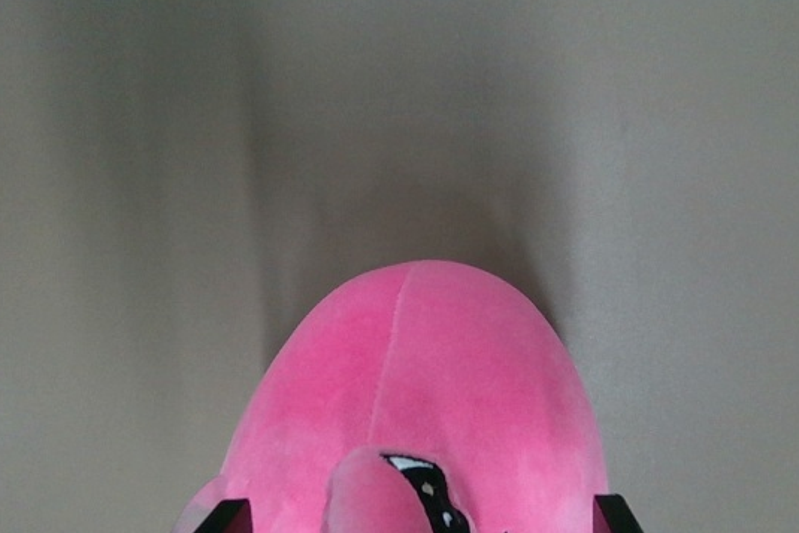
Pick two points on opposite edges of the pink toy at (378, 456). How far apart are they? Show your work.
True span ≈ 13.7 cm
Opposite edges: (227, 456), (602, 456)
Span in the image = 602 − 227 = 375 px
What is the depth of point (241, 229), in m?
0.302
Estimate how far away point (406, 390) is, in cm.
17.9
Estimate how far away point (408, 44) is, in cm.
28.3
